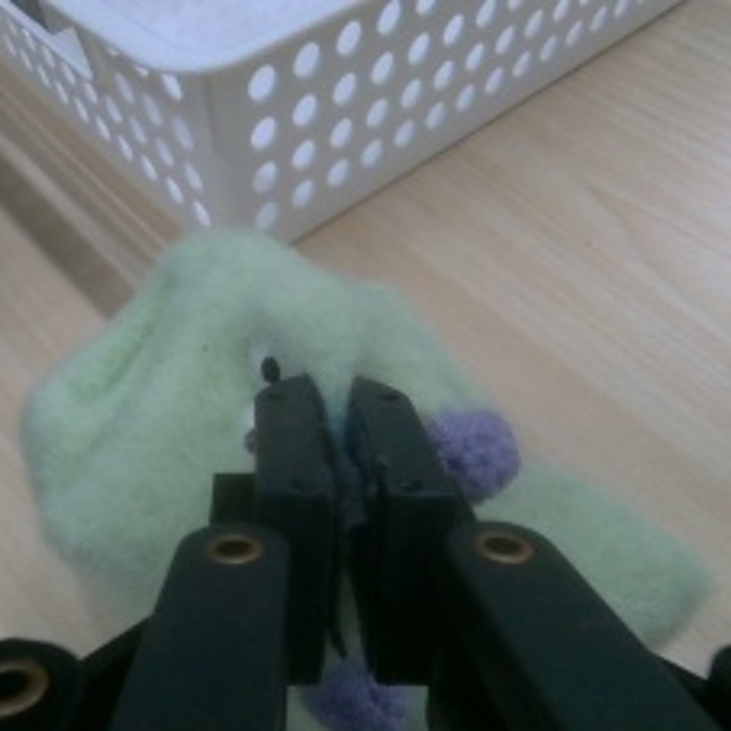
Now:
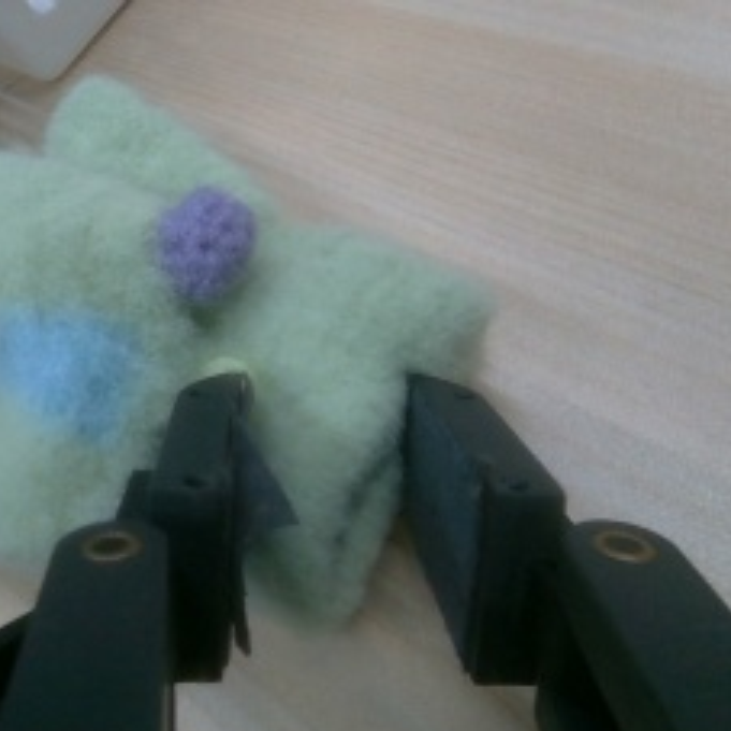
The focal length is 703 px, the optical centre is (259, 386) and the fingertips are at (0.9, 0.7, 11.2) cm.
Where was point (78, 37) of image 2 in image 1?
[286, 231]
